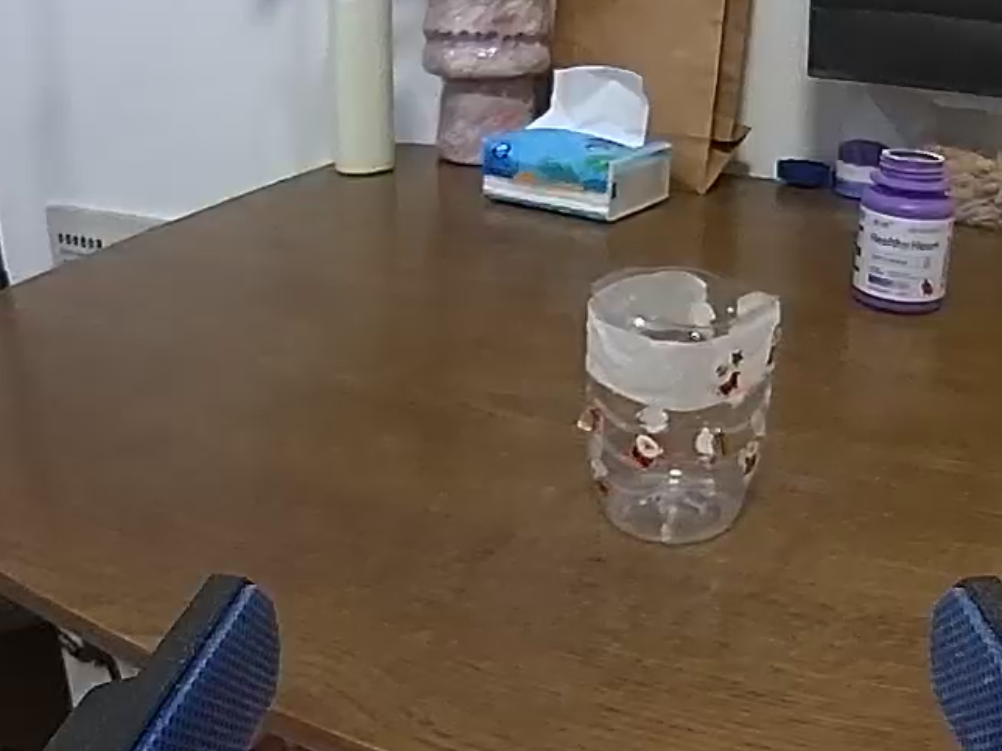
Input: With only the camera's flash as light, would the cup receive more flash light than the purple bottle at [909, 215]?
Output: Yes.
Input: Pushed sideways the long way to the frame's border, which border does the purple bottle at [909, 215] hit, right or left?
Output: Left.
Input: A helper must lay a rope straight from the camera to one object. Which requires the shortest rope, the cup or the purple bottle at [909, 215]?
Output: The cup.
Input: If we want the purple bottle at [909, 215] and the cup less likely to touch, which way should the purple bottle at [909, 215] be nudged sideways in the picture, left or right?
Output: Right.
